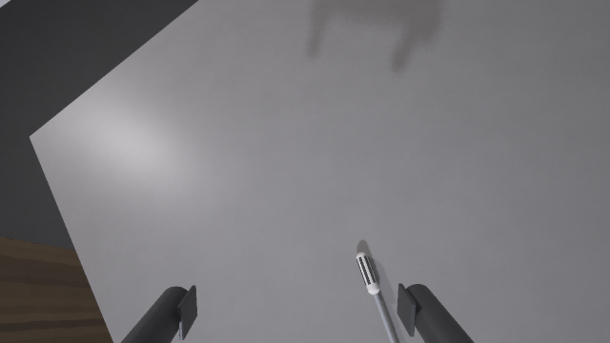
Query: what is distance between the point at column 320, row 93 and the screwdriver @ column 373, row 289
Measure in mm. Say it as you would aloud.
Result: Two hundred eighty-seven millimetres
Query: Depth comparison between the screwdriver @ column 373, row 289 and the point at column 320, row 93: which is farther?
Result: The point at column 320, row 93
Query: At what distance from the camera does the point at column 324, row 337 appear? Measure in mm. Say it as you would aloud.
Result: Two hundred eighty-one millimetres
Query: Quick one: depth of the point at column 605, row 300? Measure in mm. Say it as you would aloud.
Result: Two hundred forty-one millimetres
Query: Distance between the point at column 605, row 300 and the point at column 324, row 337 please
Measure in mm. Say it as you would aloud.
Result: Two hundred fifty-six millimetres
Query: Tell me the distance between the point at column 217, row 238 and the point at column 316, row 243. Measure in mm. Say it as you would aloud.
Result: One hundred thirty-four millimetres
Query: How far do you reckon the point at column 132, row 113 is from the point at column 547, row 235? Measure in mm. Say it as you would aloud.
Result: Six hundred forty-seven millimetres
